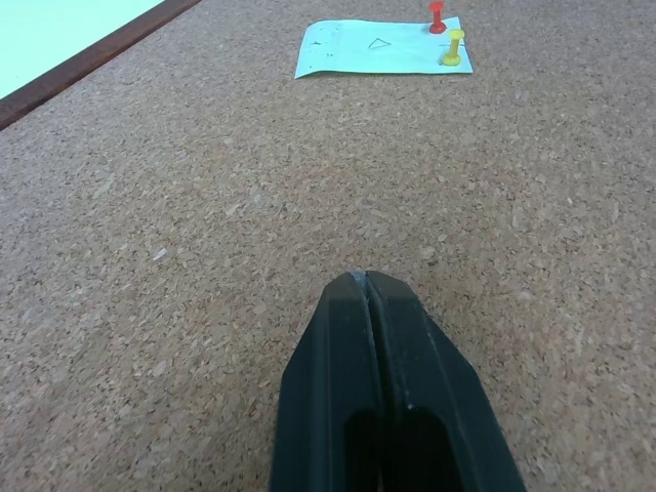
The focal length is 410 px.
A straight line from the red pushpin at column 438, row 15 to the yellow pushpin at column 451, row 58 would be 0.03 metres long.
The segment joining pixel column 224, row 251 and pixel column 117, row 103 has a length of 0.10 metres.
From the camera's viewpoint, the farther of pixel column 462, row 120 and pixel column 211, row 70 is pixel column 211, row 70.
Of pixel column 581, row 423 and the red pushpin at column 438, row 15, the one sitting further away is the red pushpin at column 438, row 15.
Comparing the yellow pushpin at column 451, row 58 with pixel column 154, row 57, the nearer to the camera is the yellow pushpin at column 451, row 58.
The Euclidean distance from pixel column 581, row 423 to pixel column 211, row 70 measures 0.19 metres.
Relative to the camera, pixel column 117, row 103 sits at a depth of 0.17 metres.
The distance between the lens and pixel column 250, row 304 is 0.11 metres.
